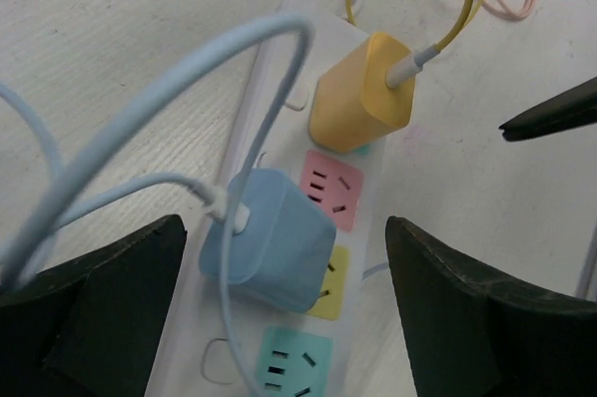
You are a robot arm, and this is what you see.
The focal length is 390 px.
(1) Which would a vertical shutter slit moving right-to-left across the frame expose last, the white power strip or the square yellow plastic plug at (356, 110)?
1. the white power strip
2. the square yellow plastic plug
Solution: 1
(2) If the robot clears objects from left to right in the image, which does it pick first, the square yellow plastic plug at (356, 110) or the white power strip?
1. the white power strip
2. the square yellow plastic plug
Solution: 1
